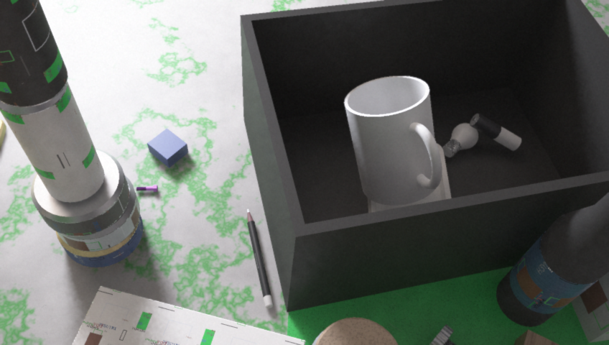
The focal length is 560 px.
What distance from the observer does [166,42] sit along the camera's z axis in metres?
0.785

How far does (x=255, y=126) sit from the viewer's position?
23.55 inches

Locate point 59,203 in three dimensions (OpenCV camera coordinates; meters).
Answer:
(-0.225, 0.028, 0.515)

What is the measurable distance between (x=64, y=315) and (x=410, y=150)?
38.5 centimetres

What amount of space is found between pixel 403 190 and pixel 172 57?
0.384m

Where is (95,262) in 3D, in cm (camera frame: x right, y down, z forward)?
(-21.6, 9.3, 57.9)

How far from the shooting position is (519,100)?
0.757 meters

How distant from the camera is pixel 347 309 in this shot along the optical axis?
23.06 inches

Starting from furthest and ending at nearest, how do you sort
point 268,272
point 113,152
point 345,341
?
point 113,152
point 268,272
point 345,341

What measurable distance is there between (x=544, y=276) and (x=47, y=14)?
72.9 cm

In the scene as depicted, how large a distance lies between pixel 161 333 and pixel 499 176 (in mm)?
437

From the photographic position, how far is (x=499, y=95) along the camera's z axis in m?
0.766

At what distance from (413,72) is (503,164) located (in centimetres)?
16.2

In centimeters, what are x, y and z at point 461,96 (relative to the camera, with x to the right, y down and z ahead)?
(21.3, -10.3, 76.1)

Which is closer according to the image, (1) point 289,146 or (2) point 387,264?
(2) point 387,264

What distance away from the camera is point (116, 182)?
20.91 inches

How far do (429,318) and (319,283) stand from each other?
0.448ft

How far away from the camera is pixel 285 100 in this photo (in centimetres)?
68.9

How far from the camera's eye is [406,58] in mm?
677

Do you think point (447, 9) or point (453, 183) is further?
point (453, 183)

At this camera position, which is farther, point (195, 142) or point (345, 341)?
point (195, 142)

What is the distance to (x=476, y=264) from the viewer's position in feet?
1.949

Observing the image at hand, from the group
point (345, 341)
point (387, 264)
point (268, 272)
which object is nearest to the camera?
point (345, 341)
